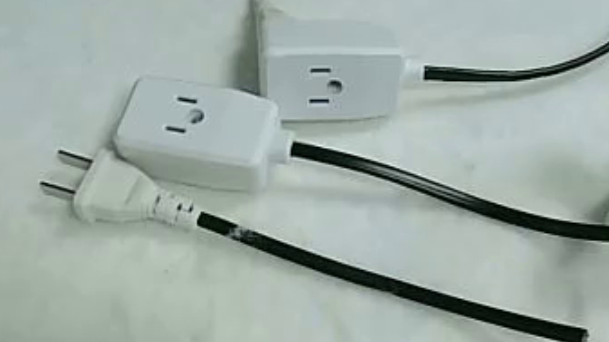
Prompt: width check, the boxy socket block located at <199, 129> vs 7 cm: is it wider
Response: no

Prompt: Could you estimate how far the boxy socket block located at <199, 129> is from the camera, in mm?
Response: around 265 mm

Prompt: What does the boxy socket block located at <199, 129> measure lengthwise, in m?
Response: around 0.055 m

